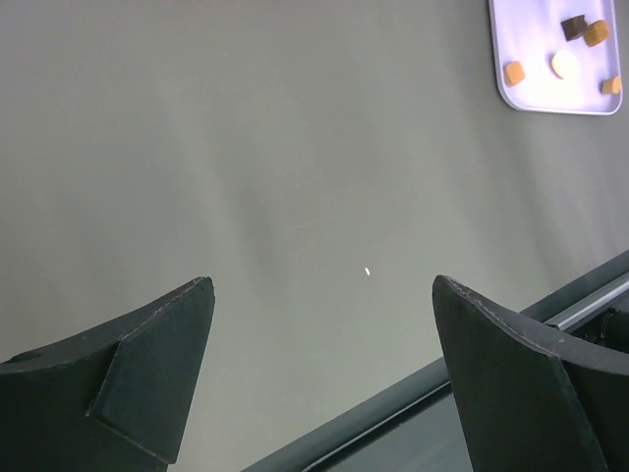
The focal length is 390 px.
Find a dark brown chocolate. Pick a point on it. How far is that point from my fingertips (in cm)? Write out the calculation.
Where the fingertips would meet: pixel (322, 286), depth ≈ 14.9 cm
Dark brown chocolate: pixel (575, 27), depth ≈ 49.4 cm
Forward = object depth − fingertip depth = 49.4 − 14.9 = 34.5 cm
Right of the fingertips ≈ 33.2 cm
Down from the fingertips ≈ -29.2 cm
Total distance = √(forward² + right² + down²) = √(34.5² + 33.2² + (-29.2)²) = 56.1 cm
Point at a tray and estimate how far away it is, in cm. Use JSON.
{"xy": [527, 31], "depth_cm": 48.0}
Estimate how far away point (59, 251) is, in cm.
29.0
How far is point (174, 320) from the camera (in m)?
0.111
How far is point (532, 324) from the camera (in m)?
0.094
